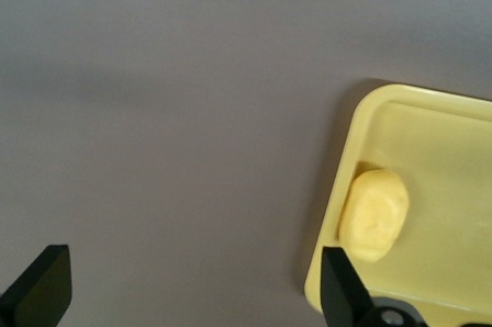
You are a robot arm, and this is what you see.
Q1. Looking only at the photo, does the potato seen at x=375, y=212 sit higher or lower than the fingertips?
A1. In the photo, the potato seen at x=375, y=212 appears higher than the fingertips.

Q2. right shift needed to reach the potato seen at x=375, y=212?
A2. Yes.

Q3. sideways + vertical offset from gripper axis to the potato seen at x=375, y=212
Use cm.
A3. To line the gripper up with the potato seen at x=375, y=212 in its own frame, it should move 15 cm to the right and 5 cm down.

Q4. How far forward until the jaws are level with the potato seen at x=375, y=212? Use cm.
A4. 23 cm from the fingertips.

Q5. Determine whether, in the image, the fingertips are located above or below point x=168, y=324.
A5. The fingertips appear above point x=168, y=324 in the image.

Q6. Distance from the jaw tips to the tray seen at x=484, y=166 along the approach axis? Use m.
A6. Approx. 0.24 m.

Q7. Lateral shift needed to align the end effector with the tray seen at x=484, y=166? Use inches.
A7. For the tray seen at x=484, y=166: 10 in to the right.

